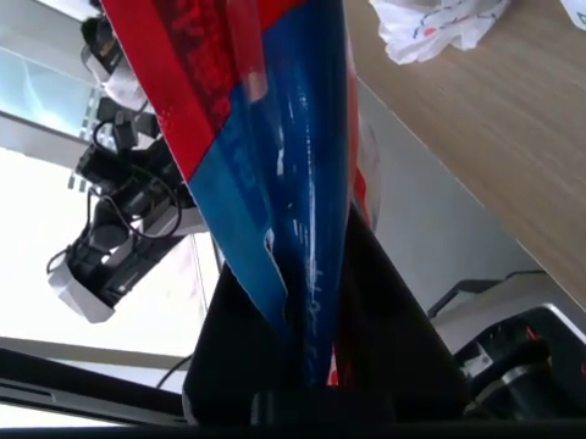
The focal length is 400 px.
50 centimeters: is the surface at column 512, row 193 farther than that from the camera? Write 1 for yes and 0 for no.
0
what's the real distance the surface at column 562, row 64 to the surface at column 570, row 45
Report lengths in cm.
Somewhere around 1.7 centimeters.
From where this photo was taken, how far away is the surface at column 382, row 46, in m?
Roughly 0.582 meters.
